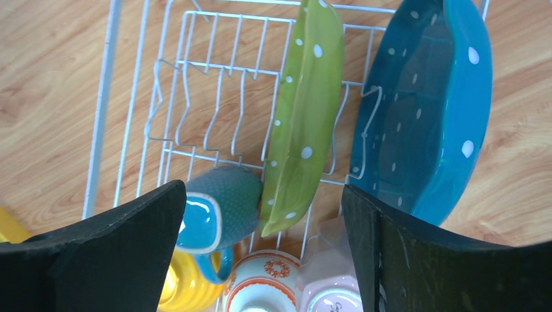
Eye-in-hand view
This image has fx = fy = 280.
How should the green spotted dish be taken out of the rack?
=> Grip it gently by its edge and lift it straight up so it clears the wires.
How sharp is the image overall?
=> It is somewhat soft and grainy, but the main items are still easy to make out.
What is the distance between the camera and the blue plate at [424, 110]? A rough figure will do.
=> 18 centimetres
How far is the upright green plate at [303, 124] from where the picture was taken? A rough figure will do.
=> 14 centimetres
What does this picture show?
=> A wire dish rack on a wooden surface holds spotted dishes, a mug and other cup-like items, with two dark gripper fingers reaching in from the bottom.
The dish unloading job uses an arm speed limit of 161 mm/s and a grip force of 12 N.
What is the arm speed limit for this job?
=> The arm speed limit is 161 mm/s.
